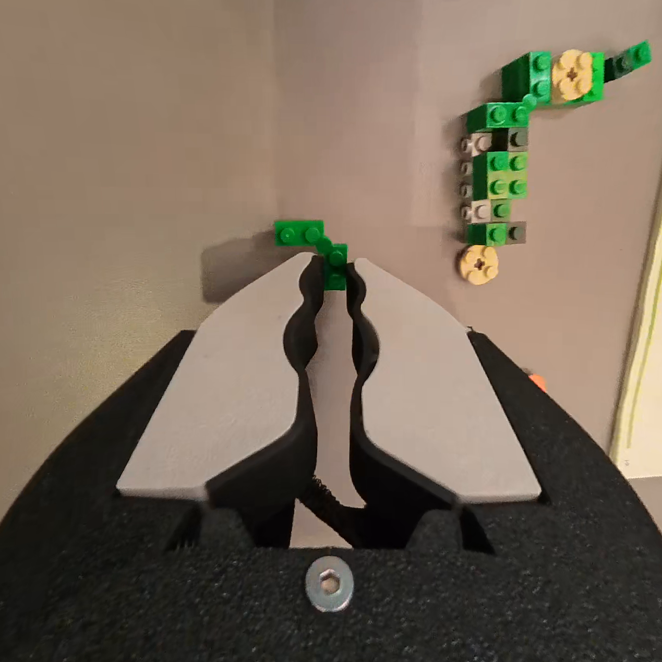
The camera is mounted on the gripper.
> Distance of pixel [442, 509] from the lens?
2.5 in.
> If I'm looking through this camera, how far away is pixel [324, 248]?
5.4 in.
> Pixel [350, 371] — depth?
6.6 in.
> the depth at pixel [607, 33]?
5.9 in.
> pixel [9, 426] further from lens than pixel [113, 477]
Yes.
